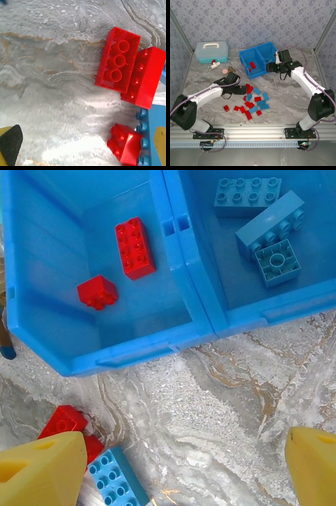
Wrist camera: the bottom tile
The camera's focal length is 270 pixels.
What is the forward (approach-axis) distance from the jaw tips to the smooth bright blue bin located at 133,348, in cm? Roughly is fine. 15 centimeters
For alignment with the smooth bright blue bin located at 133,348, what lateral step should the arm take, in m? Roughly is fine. left: 0.04 meters
